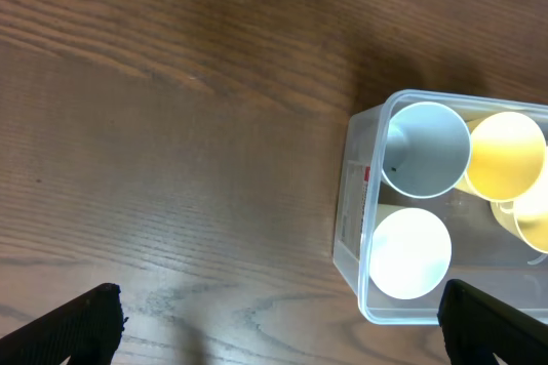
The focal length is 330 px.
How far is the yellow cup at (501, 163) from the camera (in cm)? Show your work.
True span ~ 7.6 cm
Opposite edges: (495, 201), (511, 112)
Apparent span = sqrt((511 - 495)**2 + (201 - 112)**2) = 90 px
Distance from the camera = focal length * true span / apparent span = 330 * 7.6 / 90 = 27.9 cm
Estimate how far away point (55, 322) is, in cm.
7.0
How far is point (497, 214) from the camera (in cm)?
36.5
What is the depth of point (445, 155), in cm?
29.4
